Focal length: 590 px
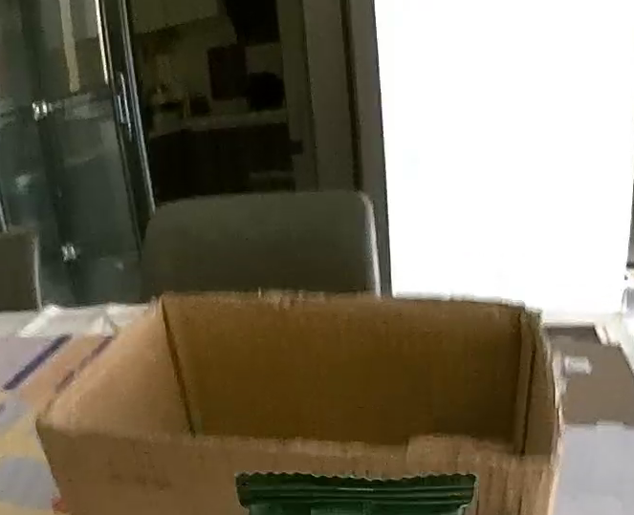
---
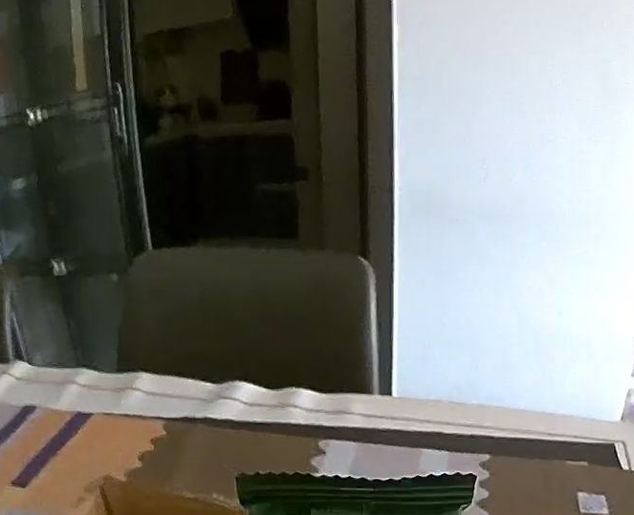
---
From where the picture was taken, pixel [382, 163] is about one hundred thirty-one centimetres away.
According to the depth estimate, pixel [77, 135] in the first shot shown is one hundred seventy-eight centimetres from the camera.
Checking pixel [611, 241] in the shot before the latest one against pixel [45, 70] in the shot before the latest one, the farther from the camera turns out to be pixel [45, 70] in the shot before the latest one.
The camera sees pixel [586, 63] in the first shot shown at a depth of one hundred twenty-two centimetres.
